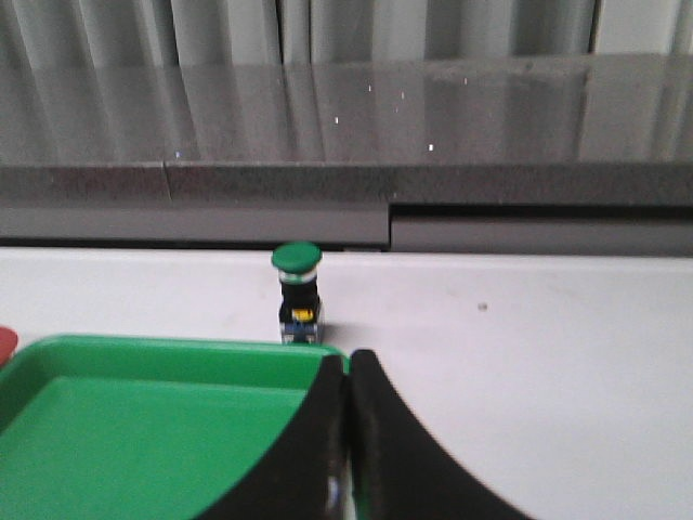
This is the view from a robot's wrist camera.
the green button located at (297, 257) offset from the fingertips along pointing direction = 10.7 inches
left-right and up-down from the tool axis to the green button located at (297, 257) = left 1.5 inches; down 3.0 inches
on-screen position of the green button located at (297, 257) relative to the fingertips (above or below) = above
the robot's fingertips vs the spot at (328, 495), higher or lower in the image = higher
